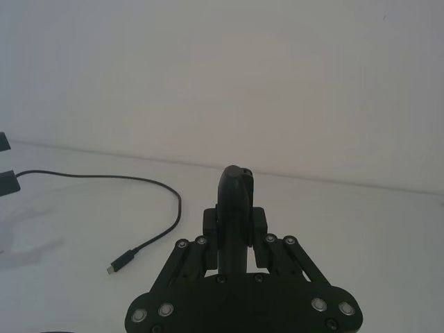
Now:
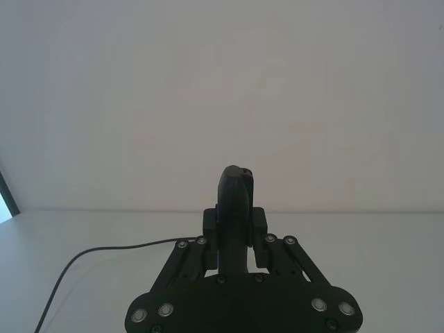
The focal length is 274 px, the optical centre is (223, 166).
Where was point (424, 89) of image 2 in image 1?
[363, 70]
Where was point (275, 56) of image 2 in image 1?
[239, 12]
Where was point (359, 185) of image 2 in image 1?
[297, 150]
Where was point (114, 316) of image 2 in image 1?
[48, 229]
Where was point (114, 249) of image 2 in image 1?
[58, 176]
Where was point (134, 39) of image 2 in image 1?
out of view
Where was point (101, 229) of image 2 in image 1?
[47, 157]
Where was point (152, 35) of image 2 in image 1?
out of view
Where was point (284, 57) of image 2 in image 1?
[247, 14]
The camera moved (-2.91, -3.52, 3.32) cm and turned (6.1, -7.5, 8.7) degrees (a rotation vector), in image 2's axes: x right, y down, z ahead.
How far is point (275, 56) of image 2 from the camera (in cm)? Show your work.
Same point in image 1: (239, 12)
Lens distortion: small
With the camera's turn undone = (239, 12) rotated by (-6.1, 7.5, -8.7) degrees = (253, 44)
Shift in x = 253 − 275 = -22 px
Pixels from centre = 253 − 223 = 30 px
Depth = (focal length × move right − pixels from centre × move ahead) / shift = (274 × (-2.91) − 30 × 3.32) / (-22) = (-797.34 − 99.6) / (-22) = -896.94 / (-22) = 40.8 cm
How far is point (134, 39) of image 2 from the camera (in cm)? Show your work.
Same point in image 1: out of view, so can't triangulate
Depth by eye ≈ 44.4 cm
